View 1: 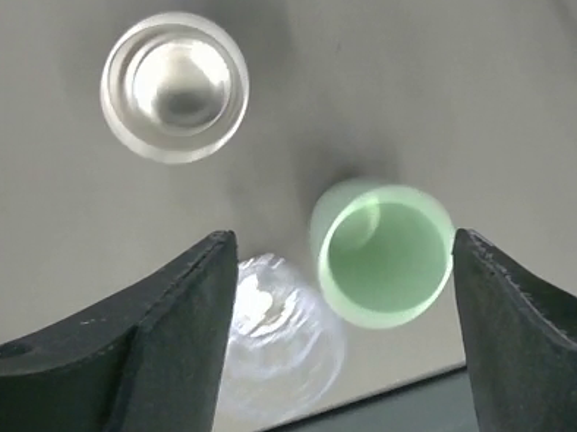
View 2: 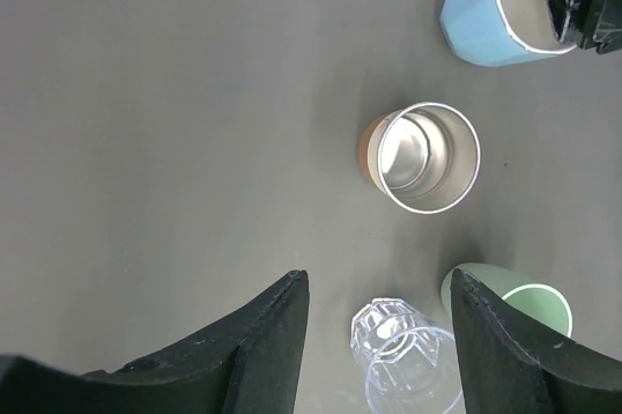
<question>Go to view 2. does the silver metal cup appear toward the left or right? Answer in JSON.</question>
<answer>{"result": "right"}</answer>
